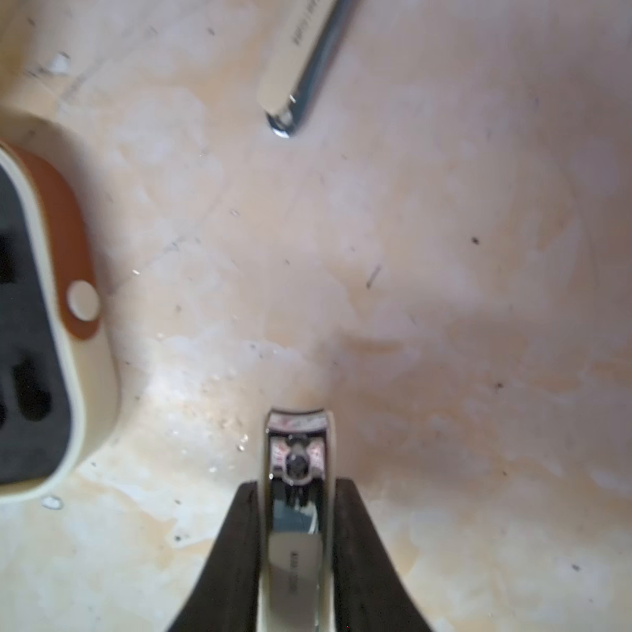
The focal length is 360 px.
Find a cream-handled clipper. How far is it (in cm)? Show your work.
Pixel: (312, 27)
Opposite edges: (273, 49), (322, 71)
Size in pixels = √((322 - 273)² + (71 - 49)²) = 54 px
Actual size ≈ 1.7 cm
Distance = focal length × actual size / size in pixels = 360 × 1.7 / 54 = 11.3 cm
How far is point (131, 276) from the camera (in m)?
0.12
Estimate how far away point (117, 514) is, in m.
0.13
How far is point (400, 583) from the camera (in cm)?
6.6
